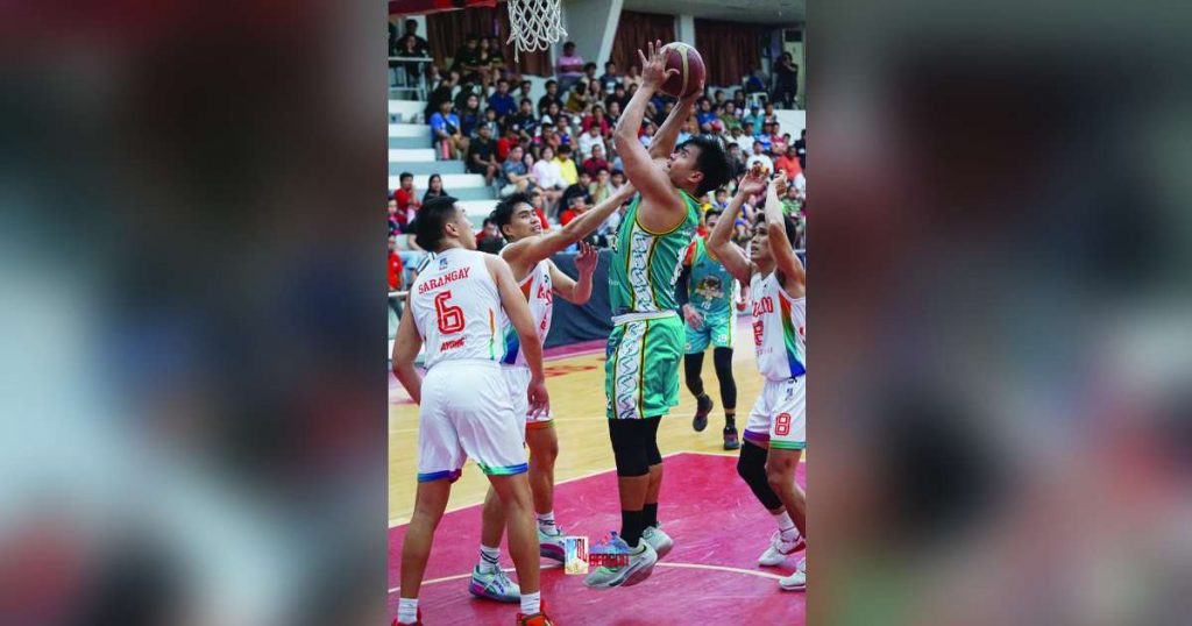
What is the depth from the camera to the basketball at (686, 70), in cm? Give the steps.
Opposite edges: (682, 42), (682, 98)
True size across the view ≈ 25.8 cm
Apparent size = 98 − 42 = 56 px
Focal length ≈ 1160 px
Distance = focal length × true size ÷ apparent size = 1160 × 25.8 ÷ 56 = 534.4 cm
